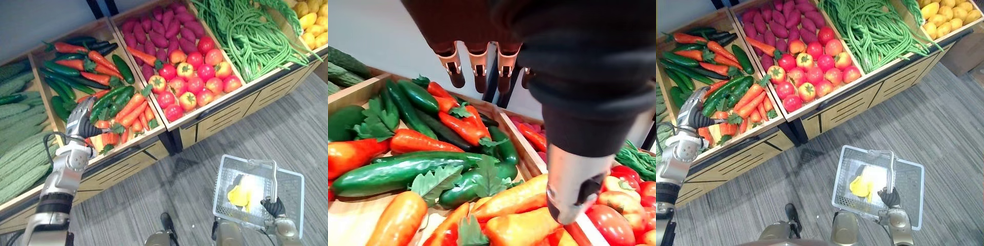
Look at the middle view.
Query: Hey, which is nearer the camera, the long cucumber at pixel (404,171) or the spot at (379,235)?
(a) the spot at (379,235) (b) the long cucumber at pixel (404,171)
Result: a
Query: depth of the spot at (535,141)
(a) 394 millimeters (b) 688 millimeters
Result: a
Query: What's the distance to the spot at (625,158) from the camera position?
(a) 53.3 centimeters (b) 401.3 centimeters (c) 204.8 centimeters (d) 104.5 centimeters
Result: a
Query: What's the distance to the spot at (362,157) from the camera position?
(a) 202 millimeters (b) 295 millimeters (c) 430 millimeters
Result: a
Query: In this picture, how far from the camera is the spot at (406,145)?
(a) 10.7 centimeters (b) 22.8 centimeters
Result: b
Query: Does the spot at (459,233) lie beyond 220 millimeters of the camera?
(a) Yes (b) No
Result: b
